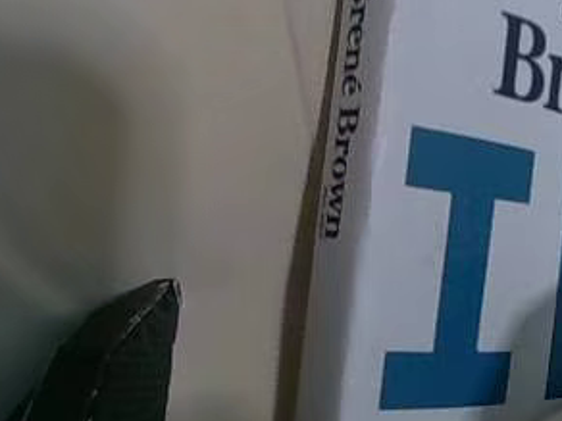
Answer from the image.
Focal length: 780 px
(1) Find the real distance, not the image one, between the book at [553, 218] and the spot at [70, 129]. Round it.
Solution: About 8 cm.
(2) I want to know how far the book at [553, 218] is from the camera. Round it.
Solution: About 13 cm.
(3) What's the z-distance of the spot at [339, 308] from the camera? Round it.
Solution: About 11 cm.
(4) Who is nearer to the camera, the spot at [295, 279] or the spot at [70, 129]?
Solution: The spot at [70, 129].
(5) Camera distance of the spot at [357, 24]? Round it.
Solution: About 11 cm.
